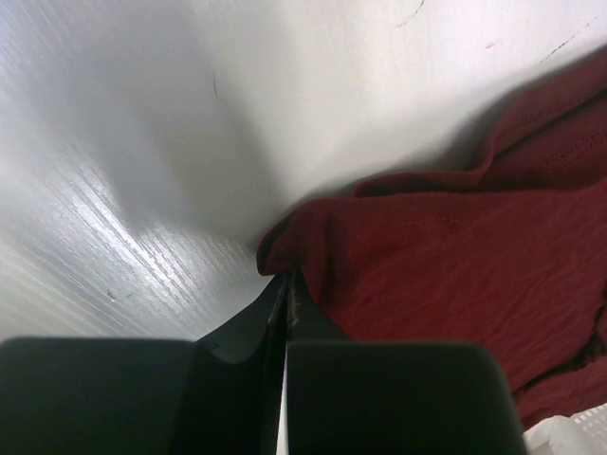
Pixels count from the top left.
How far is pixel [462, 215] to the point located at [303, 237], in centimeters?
7 centimetres
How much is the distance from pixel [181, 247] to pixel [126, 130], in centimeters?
4 centimetres
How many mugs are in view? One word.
Zero
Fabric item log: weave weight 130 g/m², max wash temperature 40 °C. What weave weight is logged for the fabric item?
130 g/m²
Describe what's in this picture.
A crumpled dark red cloth lies on a shiny white surface, with the dark gripper in view at the bottom edge.
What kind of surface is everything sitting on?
It's a smooth, glossy white surface with a few small dark marks.
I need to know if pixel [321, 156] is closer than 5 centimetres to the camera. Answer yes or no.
no
